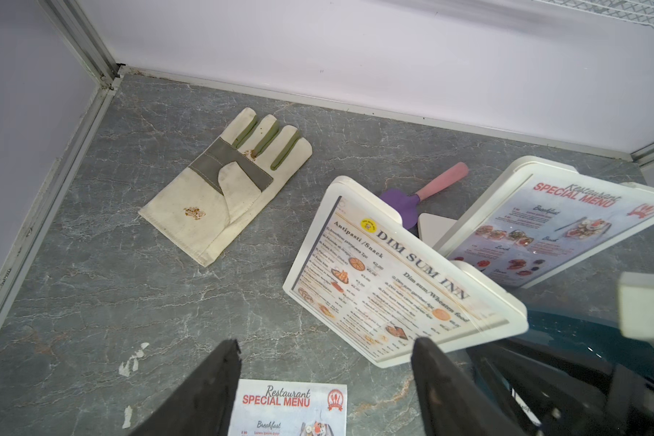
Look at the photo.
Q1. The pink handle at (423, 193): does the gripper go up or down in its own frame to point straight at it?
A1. down

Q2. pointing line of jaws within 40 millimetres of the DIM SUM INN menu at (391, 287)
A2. no

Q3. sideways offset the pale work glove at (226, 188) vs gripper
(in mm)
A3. left by 147 millimetres

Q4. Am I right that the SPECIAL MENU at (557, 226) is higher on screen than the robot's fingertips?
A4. yes

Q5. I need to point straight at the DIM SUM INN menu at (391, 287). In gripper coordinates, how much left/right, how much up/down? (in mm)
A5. right by 61 millimetres / down by 60 millimetres

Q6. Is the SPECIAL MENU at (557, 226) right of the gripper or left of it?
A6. right

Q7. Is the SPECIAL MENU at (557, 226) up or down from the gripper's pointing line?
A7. down

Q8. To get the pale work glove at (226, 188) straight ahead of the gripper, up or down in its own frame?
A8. down

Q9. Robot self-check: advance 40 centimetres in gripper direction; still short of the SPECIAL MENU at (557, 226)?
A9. no

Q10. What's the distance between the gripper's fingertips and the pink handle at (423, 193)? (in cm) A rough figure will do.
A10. 39 centimetres

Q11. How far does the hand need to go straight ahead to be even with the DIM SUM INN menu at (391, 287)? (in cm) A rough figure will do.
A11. 10 centimetres

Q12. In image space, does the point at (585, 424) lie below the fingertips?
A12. yes

